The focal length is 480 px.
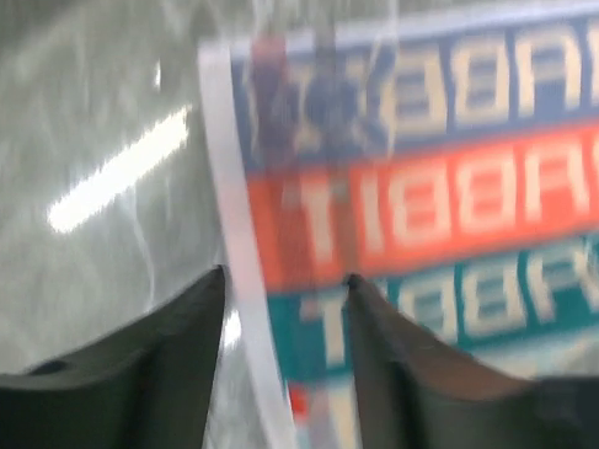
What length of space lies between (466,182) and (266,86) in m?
0.120

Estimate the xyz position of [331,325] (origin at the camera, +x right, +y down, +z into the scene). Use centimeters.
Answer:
(1.8, 5.6, 26.8)

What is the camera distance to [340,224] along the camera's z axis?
0.256m

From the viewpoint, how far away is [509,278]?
0.921 feet

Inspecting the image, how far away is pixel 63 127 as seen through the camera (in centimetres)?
22.7

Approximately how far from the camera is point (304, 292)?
0.854ft

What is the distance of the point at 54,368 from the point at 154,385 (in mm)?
15

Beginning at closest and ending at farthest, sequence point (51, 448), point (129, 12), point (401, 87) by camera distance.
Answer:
1. point (51, 448)
2. point (129, 12)
3. point (401, 87)

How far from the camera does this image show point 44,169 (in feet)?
0.751

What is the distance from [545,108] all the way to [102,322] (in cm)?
26.5

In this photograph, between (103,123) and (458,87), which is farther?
(458,87)

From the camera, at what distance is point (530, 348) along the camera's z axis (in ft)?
0.961

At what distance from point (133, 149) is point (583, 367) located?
30.0 cm

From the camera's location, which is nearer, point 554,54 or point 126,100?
point 126,100

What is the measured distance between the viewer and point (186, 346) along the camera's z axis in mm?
97

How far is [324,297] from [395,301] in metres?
0.042

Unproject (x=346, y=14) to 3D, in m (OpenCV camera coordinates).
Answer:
(0.023, -0.105, 0.238)

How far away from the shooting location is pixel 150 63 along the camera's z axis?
0.228 meters

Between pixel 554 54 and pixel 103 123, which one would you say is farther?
pixel 554 54

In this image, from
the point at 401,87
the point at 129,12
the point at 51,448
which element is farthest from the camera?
the point at 401,87

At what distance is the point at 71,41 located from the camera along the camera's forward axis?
0.221 metres

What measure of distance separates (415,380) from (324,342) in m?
0.204

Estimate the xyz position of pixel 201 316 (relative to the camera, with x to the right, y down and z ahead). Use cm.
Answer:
(-2.2, 2.1, 10.8)
